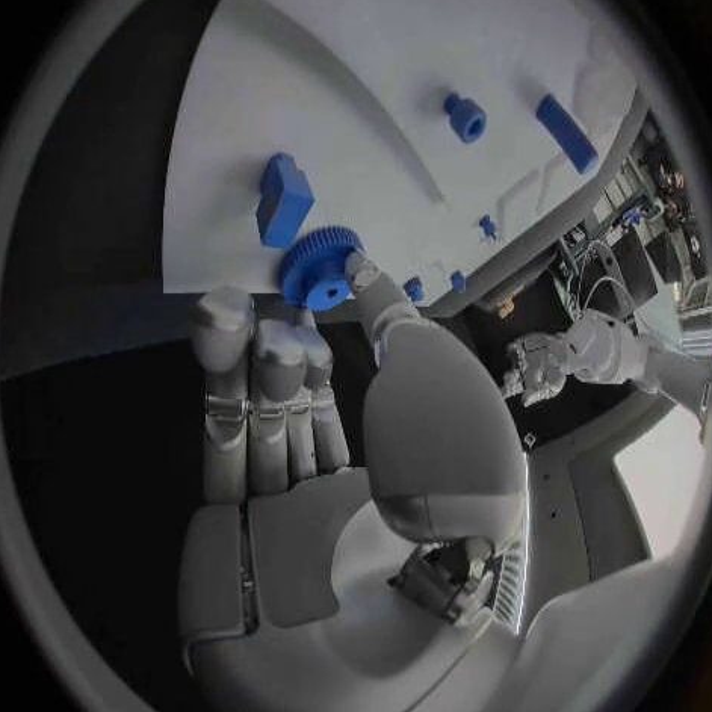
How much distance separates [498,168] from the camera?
104 millimetres

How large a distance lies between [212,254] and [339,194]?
0.071 m

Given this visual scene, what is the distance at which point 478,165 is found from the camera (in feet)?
0.315

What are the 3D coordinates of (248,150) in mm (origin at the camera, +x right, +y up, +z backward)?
(-39, 61, -54)

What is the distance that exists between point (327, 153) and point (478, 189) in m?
0.126

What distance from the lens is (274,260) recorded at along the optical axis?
113mm

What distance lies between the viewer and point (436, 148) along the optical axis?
0.243 ft

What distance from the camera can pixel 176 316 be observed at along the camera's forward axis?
11.1 cm

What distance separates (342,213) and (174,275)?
0.321 feet

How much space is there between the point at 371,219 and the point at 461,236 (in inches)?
5.00

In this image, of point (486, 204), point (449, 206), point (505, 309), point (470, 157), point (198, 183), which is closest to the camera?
point (198, 183)

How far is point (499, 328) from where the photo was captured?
2186 mm

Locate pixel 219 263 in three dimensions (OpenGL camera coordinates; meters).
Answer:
(-0.075, 0.041, -0.093)

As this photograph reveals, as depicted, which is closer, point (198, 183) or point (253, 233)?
point (198, 183)

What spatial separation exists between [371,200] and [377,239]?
3.6 centimetres

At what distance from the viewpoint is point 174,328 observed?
0.117 metres

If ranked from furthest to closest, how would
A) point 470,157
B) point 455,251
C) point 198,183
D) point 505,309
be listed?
point 505,309
point 455,251
point 470,157
point 198,183

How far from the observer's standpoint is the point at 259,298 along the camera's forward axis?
146 millimetres

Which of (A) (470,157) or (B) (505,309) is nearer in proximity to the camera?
(A) (470,157)

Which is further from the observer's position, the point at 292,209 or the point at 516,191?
the point at 516,191

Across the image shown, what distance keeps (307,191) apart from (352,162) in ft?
0.120

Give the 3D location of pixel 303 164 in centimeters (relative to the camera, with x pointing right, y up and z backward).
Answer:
(-2.2, 6.5, -7.0)

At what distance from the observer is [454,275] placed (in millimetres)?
272
